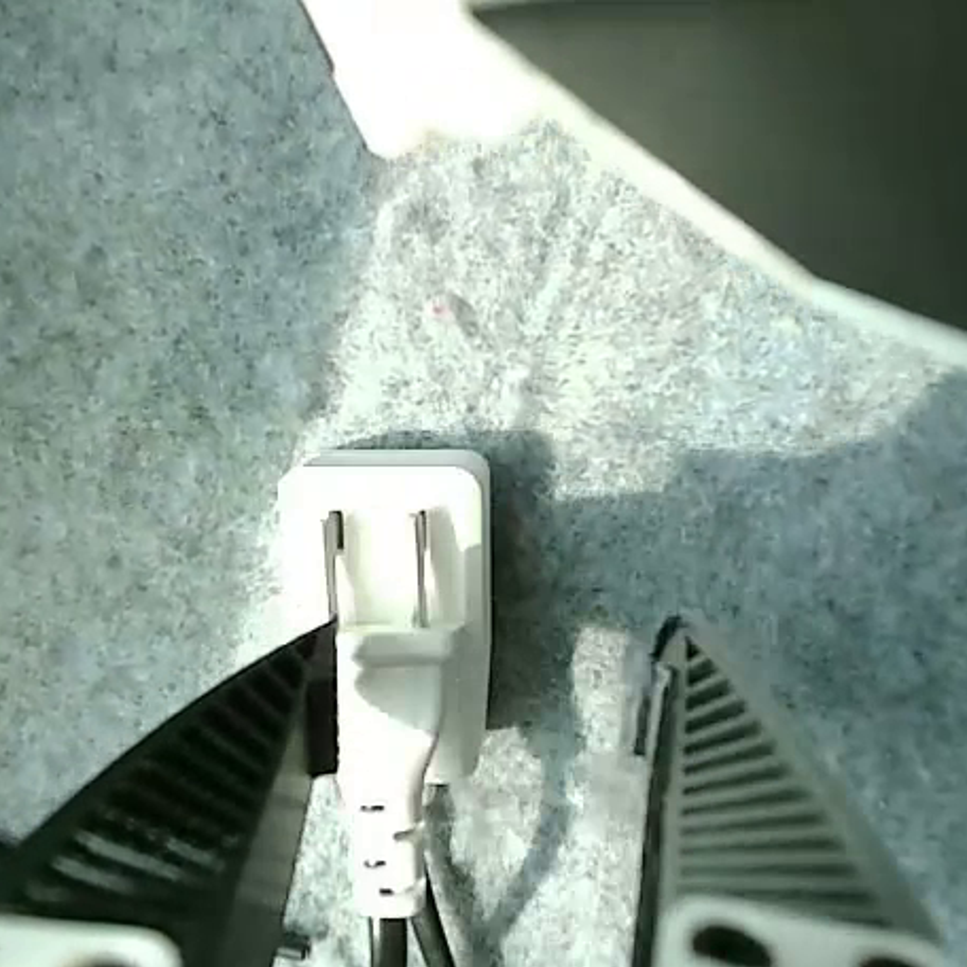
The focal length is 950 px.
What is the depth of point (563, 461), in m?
0.146
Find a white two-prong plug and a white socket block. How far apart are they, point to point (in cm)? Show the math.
White two-prong plug: pixel (389, 529), depth ~ 14.5 cm
White socket block: pixel (378, 488), depth ~ 14.4 cm
Offset across the image ~ 0.6 cm
Depth offset = 14.5 - 14.4 = 0.1 cm
Straight-line distance = sqrt(offset across the image**2 + depth offset**2) = sqrt(0.6**2 + 0.1**2) = 0.6 cm
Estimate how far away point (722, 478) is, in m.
0.142
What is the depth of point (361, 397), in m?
0.149
